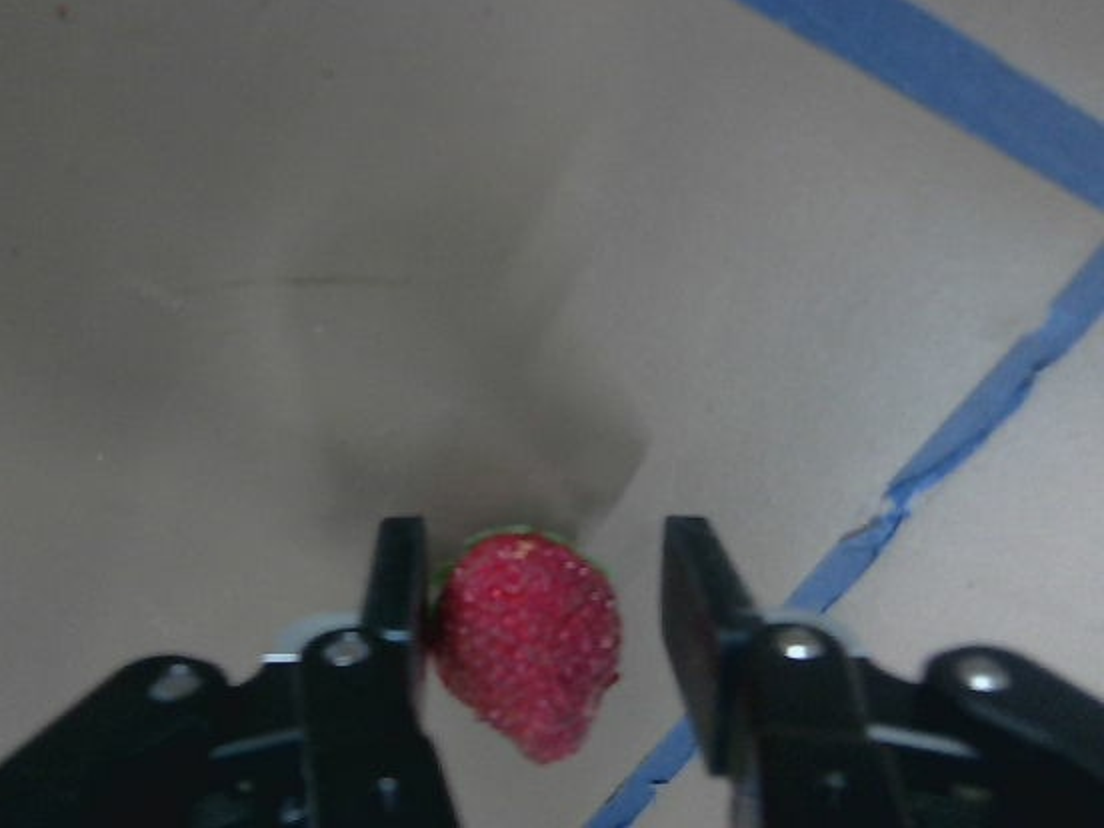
20 mm of clearance, enough for the strawberry @ x=525, y=633? (yes/no)
No.
How much distance separates the camera from the strawberry @ x=525, y=633?
Approximately 143 mm.
